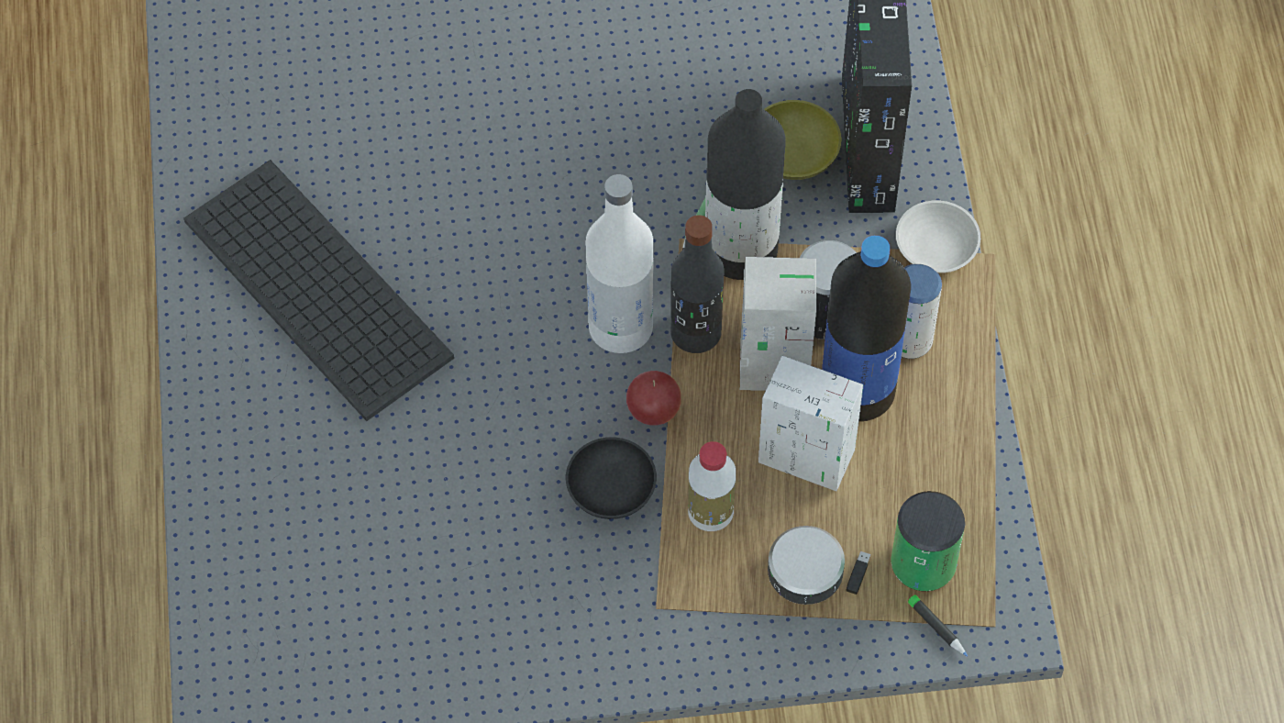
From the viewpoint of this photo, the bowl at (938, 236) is 3.55m away.
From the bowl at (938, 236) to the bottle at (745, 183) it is 0.32m.
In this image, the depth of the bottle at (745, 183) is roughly 3.34m.
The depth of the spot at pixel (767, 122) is 3.30m.
